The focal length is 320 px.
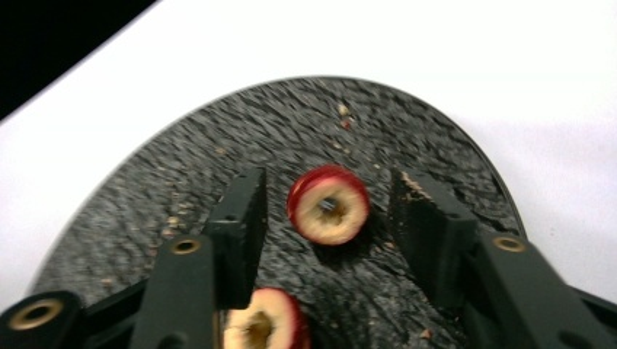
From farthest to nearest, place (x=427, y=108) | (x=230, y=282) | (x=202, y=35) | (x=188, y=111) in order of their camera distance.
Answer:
(x=202, y=35), (x=188, y=111), (x=427, y=108), (x=230, y=282)

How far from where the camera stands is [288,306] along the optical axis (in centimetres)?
10.1

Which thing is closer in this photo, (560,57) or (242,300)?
(242,300)

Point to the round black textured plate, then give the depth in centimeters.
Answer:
(220, 138), 18.5 centimeters

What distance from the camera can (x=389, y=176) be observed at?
13.2 cm

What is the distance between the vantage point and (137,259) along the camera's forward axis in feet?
0.512

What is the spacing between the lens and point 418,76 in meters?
0.186

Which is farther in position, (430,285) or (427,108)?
(427,108)

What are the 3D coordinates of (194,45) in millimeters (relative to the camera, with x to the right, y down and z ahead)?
(-118, -133, 327)

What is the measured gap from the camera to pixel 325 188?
0.120 m

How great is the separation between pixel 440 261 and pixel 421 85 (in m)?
0.135

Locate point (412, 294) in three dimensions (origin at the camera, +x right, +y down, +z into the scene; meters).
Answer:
(0.034, 0.040, 0.103)

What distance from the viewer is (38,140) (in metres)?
0.308

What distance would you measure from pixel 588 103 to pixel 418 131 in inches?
3.09

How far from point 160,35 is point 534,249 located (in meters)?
0.429

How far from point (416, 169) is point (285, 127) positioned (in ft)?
0.250

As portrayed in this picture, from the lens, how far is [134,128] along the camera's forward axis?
0.859 ft

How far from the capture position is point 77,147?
0.274m
